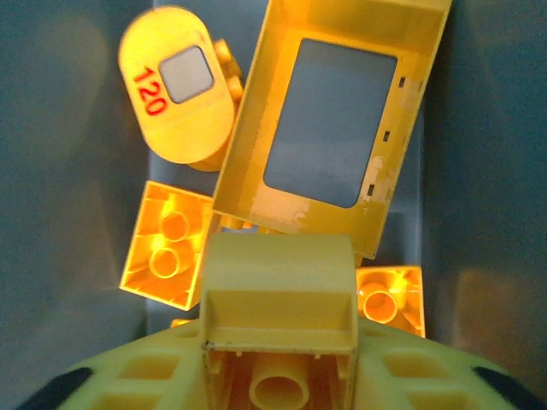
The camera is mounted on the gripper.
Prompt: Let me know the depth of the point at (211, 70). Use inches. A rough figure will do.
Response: The depth is 5 inches.

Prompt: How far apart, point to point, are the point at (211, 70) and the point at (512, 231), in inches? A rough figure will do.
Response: That's roughly 4 inches.

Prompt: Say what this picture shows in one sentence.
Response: A gripper is above a grey bin holding several yellow-orange plastic toy building pieces.

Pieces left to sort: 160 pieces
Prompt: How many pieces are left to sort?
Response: There are 160 pieces left to sort.

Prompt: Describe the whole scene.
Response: The view looks down into a dark grey bin with yellow-orange plastic toy pieces on its bottom. There is a rectangular frame with a large opening, a rounded piece printed with a red 120, and some hollow bricks seen from underneath. At the bottom of the photo, the gripper's fingers are on either side of another blocky piece close to the camera.

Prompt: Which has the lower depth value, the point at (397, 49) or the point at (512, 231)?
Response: I'd say the point at (512, 231).

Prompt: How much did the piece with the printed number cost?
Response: I can't tell its price from the photo.

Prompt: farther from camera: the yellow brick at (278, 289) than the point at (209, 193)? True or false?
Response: false

